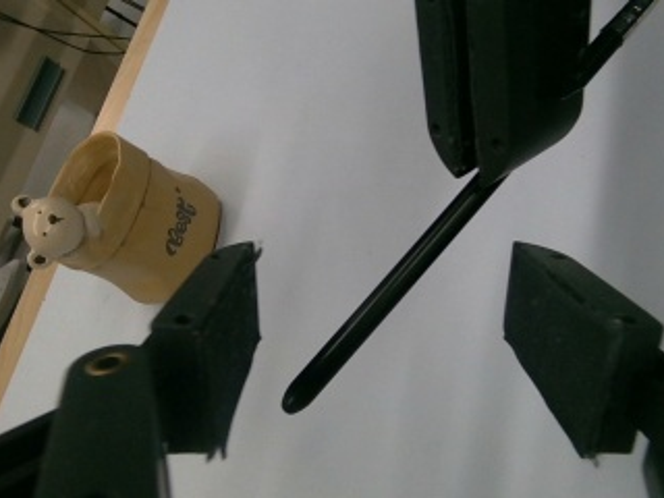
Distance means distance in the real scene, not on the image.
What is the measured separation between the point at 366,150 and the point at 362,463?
0.514 ft

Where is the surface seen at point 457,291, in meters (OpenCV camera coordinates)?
(0.054, 0.018, 0.193)

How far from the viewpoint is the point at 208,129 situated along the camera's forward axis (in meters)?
0.338

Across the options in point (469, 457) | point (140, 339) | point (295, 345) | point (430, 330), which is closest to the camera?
point (469, 457)

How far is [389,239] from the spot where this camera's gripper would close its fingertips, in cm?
10.9

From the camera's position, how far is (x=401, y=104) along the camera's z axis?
9.65 inches

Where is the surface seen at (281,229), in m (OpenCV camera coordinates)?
(-0.029, -0.012, 0.262)

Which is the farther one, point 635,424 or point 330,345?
point 330,345

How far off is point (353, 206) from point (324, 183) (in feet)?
0.089

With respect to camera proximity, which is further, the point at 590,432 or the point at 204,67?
the point at 204,67

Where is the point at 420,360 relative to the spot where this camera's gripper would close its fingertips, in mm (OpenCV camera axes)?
(26, 41, 79)

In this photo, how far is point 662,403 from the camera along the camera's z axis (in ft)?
0.209

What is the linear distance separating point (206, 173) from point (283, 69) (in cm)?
9.1

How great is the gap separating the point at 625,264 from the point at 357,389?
11.8 cm

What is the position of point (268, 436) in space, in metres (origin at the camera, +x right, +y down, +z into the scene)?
(-0.031, 0.091, 0.218)

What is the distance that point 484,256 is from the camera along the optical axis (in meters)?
0.192

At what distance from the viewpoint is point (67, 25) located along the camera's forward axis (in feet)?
4.292

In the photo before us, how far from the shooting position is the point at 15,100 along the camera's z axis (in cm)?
123.5

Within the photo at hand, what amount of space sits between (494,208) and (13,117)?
145.4 centimetres

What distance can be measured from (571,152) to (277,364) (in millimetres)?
168

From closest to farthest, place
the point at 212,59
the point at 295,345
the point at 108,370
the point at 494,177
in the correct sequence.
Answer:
1. the point at 108,370
2. the point at 494,177
3. the point at 295,345
4. the point at 212,59

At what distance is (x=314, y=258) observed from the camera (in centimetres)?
24.1

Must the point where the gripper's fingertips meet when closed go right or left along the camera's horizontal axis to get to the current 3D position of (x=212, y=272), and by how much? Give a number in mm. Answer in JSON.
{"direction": "left", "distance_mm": 34}

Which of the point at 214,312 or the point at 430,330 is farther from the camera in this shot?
the point at 430,330

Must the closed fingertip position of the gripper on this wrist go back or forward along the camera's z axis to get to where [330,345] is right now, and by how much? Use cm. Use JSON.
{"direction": "back", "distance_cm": 2.0}

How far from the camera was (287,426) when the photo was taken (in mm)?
215

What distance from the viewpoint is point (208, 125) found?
0.339 metres
